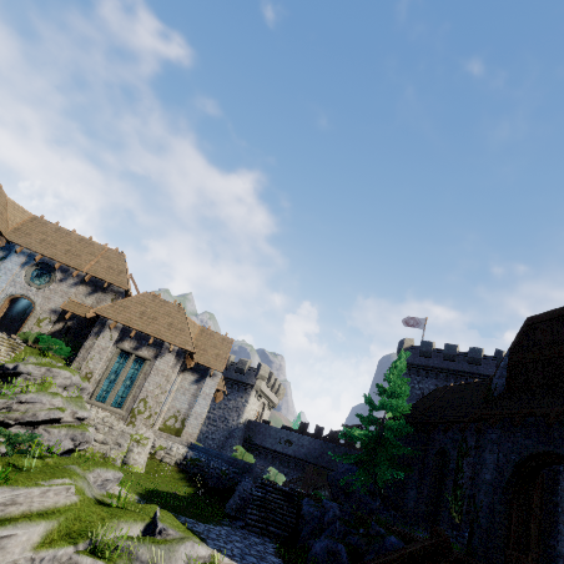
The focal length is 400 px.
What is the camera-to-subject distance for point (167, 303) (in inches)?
1176

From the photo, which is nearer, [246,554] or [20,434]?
[246,554]

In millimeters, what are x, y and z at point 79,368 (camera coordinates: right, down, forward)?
(-12526, 5498, 25538)

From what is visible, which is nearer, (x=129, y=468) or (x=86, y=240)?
(x=129, y=468)

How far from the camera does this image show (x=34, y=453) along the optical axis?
12.8 metres

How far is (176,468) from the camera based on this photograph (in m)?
25.2

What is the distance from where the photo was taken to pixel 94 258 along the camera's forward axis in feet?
104

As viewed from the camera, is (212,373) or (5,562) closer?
(5,562)

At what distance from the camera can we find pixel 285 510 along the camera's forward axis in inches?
741

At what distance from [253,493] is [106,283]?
1883 centimetres

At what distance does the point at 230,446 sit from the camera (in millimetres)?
47119

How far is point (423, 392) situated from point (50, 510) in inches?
1520

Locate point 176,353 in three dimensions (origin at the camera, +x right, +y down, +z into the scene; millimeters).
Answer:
(-7048, 4961, 27410)

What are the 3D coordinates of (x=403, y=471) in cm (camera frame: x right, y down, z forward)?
(710, 1102, 2228)

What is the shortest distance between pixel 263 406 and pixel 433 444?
117 feet

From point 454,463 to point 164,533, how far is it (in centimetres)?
1585

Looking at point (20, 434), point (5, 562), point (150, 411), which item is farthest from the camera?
point (150, 411)

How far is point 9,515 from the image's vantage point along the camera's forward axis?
28.7 feet

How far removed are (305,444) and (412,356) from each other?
16146 mm

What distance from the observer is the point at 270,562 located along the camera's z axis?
488 inches

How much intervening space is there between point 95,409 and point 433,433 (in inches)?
804

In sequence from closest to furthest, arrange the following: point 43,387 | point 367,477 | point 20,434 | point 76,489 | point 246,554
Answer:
point 76,489 < point 246,554 < point 20,434 < point 43,387 < point 367,477

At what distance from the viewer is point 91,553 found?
345 inches
